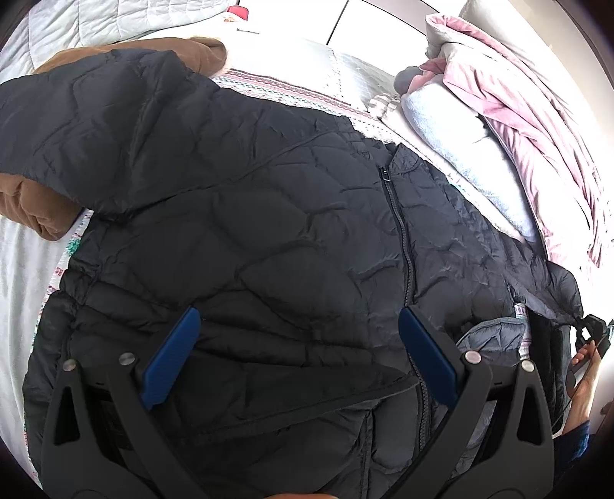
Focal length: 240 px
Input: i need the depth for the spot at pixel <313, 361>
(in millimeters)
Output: 159 millimeters
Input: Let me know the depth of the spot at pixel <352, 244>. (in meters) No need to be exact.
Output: 0.22 meters
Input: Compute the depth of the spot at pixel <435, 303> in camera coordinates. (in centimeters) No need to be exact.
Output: 22 centimeters
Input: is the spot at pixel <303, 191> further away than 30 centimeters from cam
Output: No
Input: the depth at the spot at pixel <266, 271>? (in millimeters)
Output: 180 millimeters
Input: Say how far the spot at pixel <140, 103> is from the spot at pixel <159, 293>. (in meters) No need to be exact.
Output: 0.16 meters
